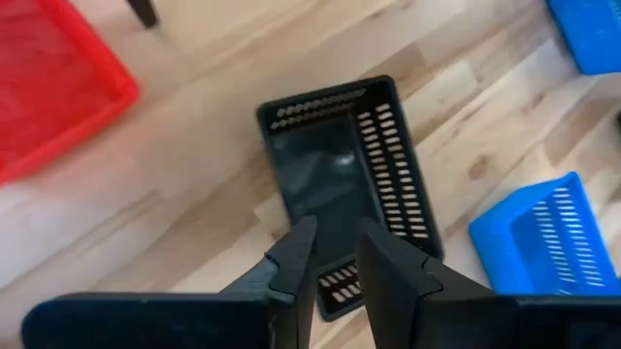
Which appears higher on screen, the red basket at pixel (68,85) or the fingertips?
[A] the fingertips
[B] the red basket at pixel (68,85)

B

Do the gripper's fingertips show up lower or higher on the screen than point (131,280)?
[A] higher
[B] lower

A

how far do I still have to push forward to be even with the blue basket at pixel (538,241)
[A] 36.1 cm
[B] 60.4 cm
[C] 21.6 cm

C

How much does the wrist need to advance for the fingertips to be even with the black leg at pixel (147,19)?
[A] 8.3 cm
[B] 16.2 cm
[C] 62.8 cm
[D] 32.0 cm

B

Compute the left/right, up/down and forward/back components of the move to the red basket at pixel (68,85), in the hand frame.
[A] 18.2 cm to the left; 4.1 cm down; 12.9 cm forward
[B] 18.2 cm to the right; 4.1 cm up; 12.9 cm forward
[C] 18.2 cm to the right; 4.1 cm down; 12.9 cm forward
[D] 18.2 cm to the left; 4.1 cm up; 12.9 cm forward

D

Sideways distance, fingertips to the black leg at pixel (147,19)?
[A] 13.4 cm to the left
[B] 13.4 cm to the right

A

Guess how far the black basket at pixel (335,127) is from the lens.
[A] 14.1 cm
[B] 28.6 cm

B

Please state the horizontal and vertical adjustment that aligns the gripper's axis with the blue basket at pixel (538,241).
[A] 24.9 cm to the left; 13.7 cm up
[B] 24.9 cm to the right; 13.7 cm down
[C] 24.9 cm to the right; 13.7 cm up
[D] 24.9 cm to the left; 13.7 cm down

B

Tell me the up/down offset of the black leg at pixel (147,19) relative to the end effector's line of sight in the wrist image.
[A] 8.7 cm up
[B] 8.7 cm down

A

